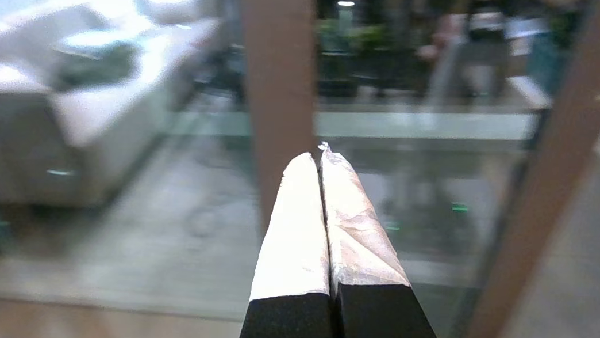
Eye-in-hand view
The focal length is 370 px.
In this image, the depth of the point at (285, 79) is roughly 418 millimeters.
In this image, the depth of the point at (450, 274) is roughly 694 millimeters.
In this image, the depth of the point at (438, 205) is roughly 607 millimeters.
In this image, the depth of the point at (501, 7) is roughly 448 millimeters.
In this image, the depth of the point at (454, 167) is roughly 569 millimeters.
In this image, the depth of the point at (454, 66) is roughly 483 millimeters.
